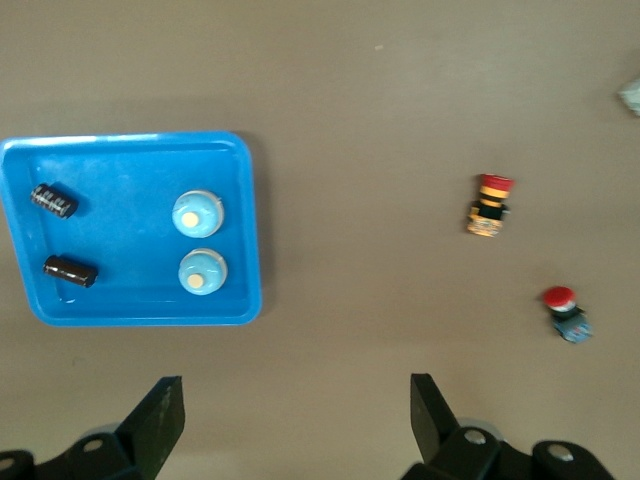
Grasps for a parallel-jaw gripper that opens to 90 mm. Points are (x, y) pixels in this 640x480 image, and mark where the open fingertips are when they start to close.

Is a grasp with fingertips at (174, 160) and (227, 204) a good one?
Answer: No

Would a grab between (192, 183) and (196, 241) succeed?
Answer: Yes

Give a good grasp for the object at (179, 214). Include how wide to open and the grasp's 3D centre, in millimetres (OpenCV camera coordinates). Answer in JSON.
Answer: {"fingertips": [[181, 185], [219, 238]], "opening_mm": 84, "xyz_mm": [-162, -39, 514]}

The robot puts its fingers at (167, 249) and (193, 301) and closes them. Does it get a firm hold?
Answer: No

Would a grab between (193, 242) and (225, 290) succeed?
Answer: Yes

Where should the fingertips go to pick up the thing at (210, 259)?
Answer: [[180, 250], [228, 288]]

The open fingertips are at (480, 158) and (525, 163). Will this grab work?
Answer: No

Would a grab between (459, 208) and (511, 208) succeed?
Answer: Yes

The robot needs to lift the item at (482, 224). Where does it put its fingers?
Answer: [[466, 199], [508, 209]]

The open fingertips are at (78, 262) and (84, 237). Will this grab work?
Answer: No

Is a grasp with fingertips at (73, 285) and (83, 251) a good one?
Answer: Yes

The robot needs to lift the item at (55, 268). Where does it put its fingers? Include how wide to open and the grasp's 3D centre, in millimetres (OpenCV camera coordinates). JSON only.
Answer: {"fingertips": [[71, 246], [80, 288]], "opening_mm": 65, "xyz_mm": [-354, 38, 551]}

